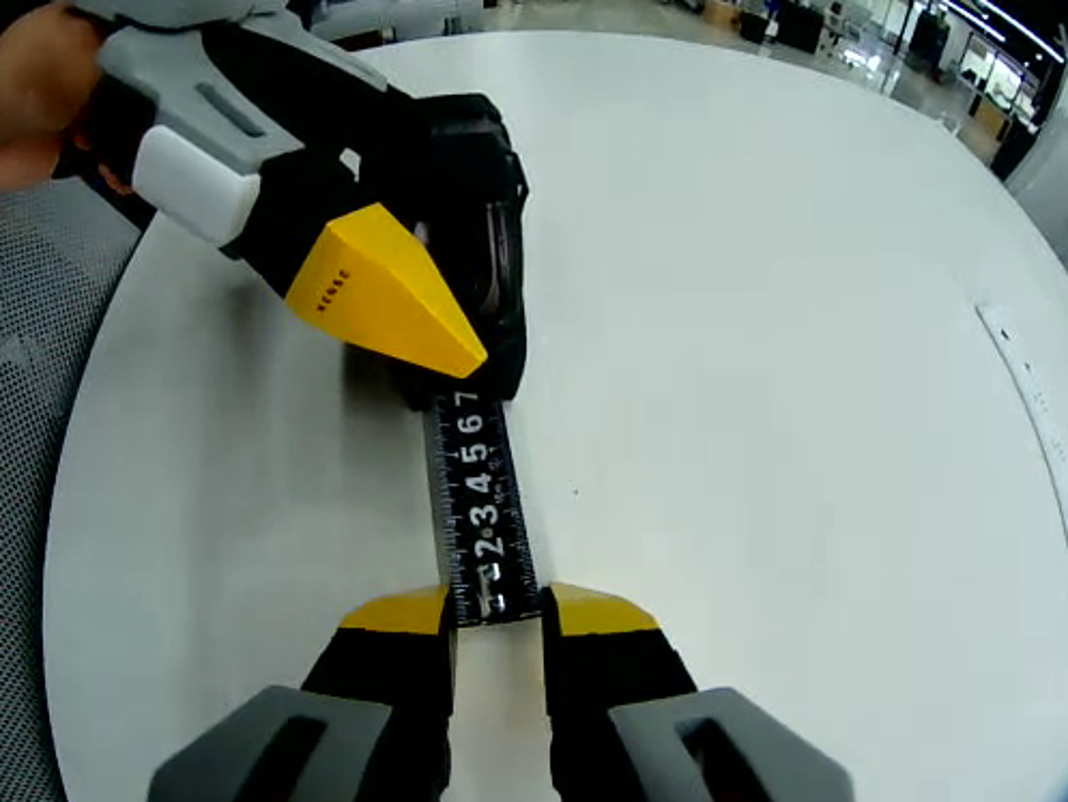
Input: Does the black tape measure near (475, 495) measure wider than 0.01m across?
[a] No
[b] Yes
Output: b
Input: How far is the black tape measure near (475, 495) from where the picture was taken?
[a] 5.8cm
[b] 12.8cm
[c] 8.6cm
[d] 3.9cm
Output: b
